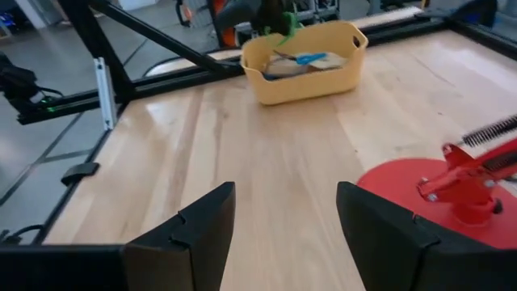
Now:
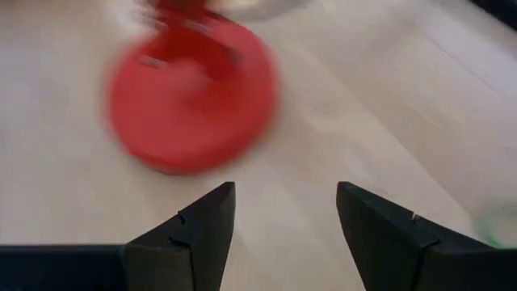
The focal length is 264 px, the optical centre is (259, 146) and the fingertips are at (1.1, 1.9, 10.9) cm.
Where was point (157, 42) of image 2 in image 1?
[444, 185]
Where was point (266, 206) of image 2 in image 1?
out of view
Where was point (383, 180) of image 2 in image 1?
out of view
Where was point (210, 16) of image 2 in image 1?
[507, 180]
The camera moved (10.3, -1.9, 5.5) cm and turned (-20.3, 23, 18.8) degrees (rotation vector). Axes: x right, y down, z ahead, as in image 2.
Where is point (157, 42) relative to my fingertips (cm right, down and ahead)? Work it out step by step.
In image 1: (444, 185)
Lens distortion: small
Without the rotation = (444, 185) rotated by (20.3, -23, -18.8) degrees = (308, 54)
Parallax in x = 308 - 157 = 151 px
Pixels from centre = 308 - 259 = 49 px
Depth = (focal length · move right - pixels from centre · move ahead) / parallax = (264 · 10.3 - 49 · 5.5) / 151 = (2719.2 - 269.5) / 151 = 2449.7 / 151 = 16.2 cm
Right of the camera = (x - centre x) · depth / focal length = (157 - 259) · 16.2 / 264 = -6.3 cm
Down from the camera = (y - centre y) · depth / focal length = (42 - 146) · 16.2 / 264 = -6.4 cm
Offset = (right, down, depth) - fingertips = (-6.3, -6.4, 16.2) - (1.1, 1.9, 10.9) = (-7.4, -8.3, 5.3) cm
Would the fingertips close on that exact spot? no
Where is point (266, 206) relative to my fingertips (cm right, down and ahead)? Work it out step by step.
In image 1: out of view, so can't triangulate
Estimated depth ≈ 19.3 cm
Right of the camera = (x - centre x) · depth / focal length = (266 - 259) · 19.3 / 264 = 0.5 cm
Down from the camera = (y - centre y) · depth / focal length = (206 - 146) · 19.3 / 264 = 4.4 cm
Offset = (right, down, depth) - fingertips = (0.5, 4.4, 19.3) - (1.1, 1.9, 10.9) = (-0.6, 2.5, 8.4) cm
Would the fingertips close on that exact spot? no
